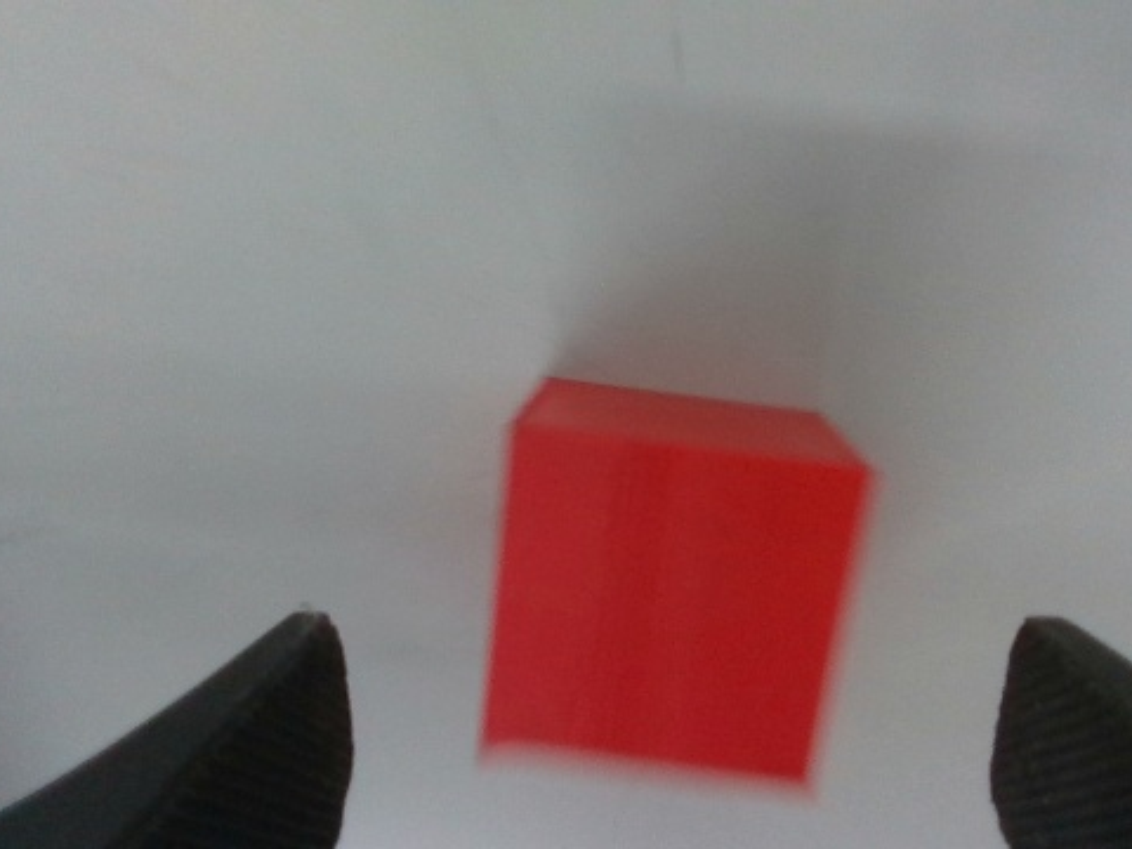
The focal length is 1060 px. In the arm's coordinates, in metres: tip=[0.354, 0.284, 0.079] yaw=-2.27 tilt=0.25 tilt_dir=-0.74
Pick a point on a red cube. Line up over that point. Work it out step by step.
Red cube: at (687, 496)
Spot straight below the gripper: (651, 650)
Gap right in the image ~ 0.005 m
Gap up in the image ~ 0.021 m
Image right, in the arm's axes = (cos(yaw), sin(yaw)) = (cos(-2.27), sin(-2.27)) = (-0.644, -0.765)
Image up, in the arm's axes = (-sin(yaw), cos(yaw)) = (0.765, -0.644)
Move = gap right * image right + gap up * image up = 0.005 * (-0.644, -0.765) + 0.021 * (0.765, -0.644) = (0.013, -0.017) m
New position = tip + move = (0.354, 0.284) + (0.013, -0.017) = (0.367, 0.267) m
Distance to move = sqrt(0.013**2 + (-0.017)**2) = 0.021 m
Lined up before the move (within 0.02 m)? 0.021 >= 0.02, so no
